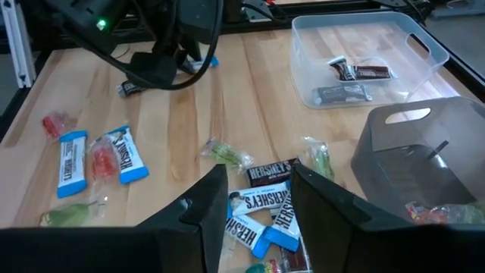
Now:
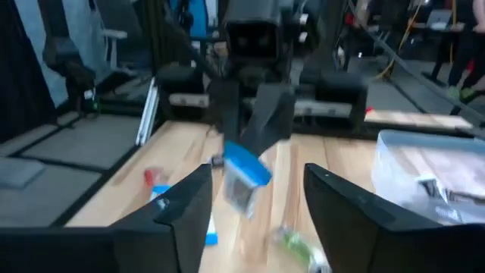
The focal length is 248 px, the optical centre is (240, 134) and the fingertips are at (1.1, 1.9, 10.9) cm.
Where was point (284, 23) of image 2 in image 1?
out of view
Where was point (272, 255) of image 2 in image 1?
[204, 170]
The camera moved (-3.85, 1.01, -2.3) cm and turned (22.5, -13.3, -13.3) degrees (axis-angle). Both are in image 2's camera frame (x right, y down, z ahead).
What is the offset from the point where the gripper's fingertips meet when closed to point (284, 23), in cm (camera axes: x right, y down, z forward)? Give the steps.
In image 1: out of view, so can't triangulate
Estimated depth ≈ 19.4 cm
Right of the camera = (x − centre x) × depth / focal length = (284 − 240) × 19.4 / 248 = 3.4 cm
Down from the camera = (y − centre y) × depth / focal length = (23 − 134) × 19.4 / 248 = -8.7 cm
From the fingertips = (right, down, depth) − fingertips = (3.4, -8.7, 19.4) − (1.1, 1.9, 10.9) = (2.3, -10.6, 8.5) cm
If I closed now, would that point be between the fingertips? no
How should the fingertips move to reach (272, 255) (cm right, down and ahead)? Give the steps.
In image 1: (204, 170)
Lens distortion: small
Corrected for the turn = (204, 170) rotated by (-22.5, 13.3, 13.3) degrees = (240, 276)
Disparity in x = 240 − 272 = -32 px
Pixels from centre = 240 − 240 = 0 px
Depth = (focal length × move right − pixels from centre × move ahead) / disparity = (248 × (-3.85) − 0 × (-2.3)) / (-32) = (-954.8 − 0) / (-32) = -954.8 / (-32) = 29.8 cm
Right of the camera ≈ 3.8 cm
Down from the camera ≈ 14.7 cm
From the fingertips = (right, down, depth) − fingertips = (3.8, 14.7, 29.8) − (1.1, 1.9, 10.9) = (2.7, 12.8, 18.9) cm
If I closed now, would that point be between the fingertips? no
